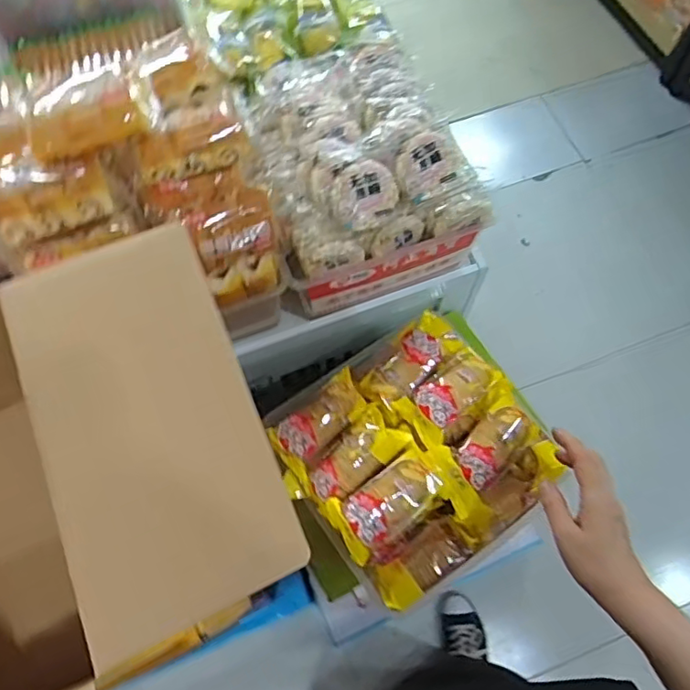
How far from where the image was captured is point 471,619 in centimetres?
136.0

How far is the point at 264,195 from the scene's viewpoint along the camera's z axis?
2.257ft

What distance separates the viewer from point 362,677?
52.58 inches

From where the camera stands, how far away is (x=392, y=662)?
4.377 feet

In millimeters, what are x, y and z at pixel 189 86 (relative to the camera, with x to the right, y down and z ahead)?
(-179, -299, 688)

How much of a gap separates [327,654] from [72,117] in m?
1.201

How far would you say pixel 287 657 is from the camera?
1.324m

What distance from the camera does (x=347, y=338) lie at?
1.019m

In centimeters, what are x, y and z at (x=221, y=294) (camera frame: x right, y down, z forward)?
(-14.8, -6.1, 71.6)

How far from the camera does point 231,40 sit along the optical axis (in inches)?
33.52

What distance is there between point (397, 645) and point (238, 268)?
1002 millimetres

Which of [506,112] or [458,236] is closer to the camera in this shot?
[458,236]

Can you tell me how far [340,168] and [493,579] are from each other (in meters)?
1.049

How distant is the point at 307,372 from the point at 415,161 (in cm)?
45.6

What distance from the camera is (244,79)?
2.741 ft

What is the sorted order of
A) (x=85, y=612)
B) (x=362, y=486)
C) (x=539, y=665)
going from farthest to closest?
(x=539, y=665), (x=362, y=486), (x=85, y=612)

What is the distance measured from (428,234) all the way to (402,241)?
53 mm

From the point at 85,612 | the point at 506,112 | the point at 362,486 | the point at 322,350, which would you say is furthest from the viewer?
the point at 506,112

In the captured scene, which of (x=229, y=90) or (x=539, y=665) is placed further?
(x=539, y=665)

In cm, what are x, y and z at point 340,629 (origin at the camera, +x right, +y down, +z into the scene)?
(-0.9, 59.6, 124.8)

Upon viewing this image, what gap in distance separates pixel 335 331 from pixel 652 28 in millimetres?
1950

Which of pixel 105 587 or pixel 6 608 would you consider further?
pixel 6 608

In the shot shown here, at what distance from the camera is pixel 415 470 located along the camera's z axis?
0.683 m
